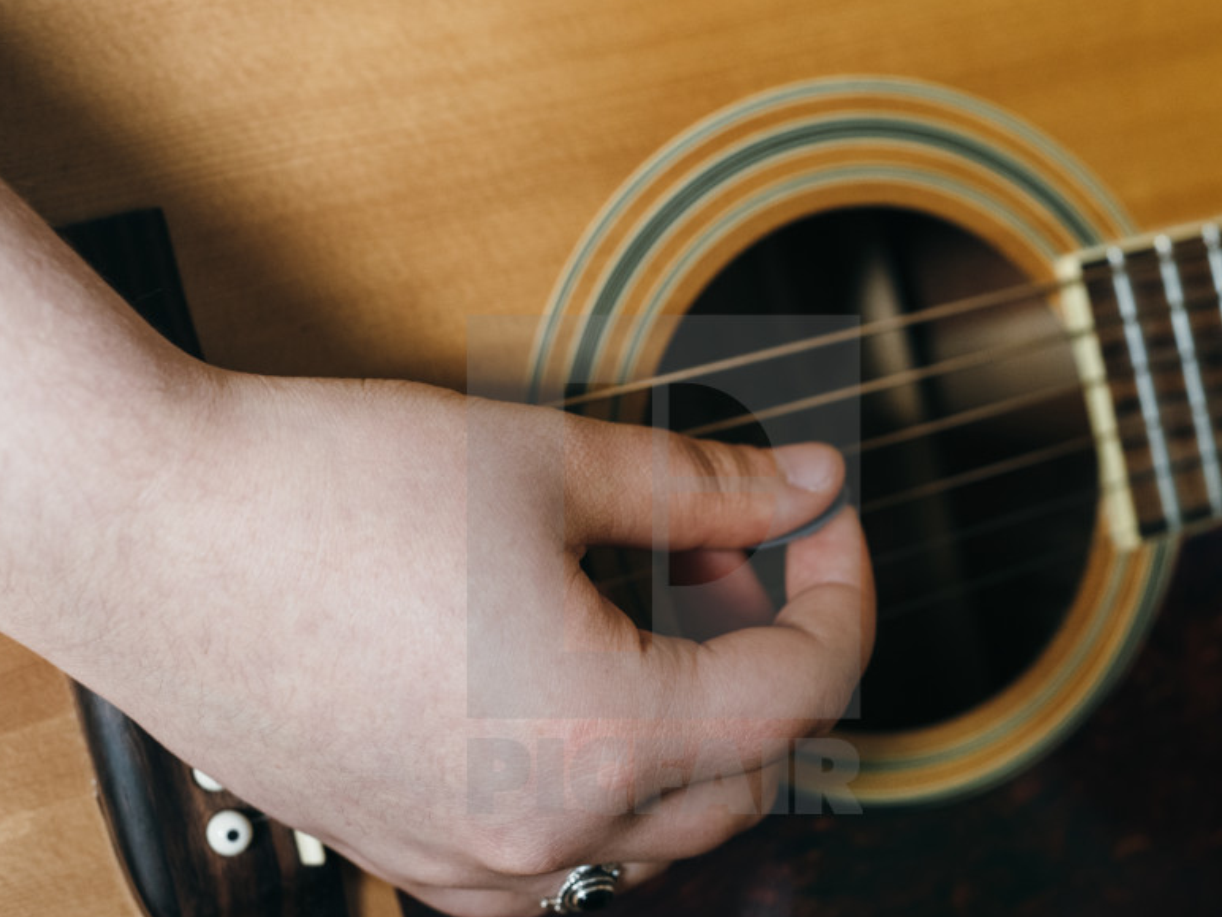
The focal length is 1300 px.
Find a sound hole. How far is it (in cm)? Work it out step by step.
Location: (920, 439)
Endpoints: (825, 216), (1020, 673)
Size in pixels = √((1020 - 825)² + (673 - 216)²) = 497 px
True size ≈ 9.6 cm
Distance = focal length × true size / size in pixels = 1300 × 9.6 / 497 = 25.1 cm
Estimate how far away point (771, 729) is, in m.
0.191
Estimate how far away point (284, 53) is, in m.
0.209
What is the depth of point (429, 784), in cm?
17.7
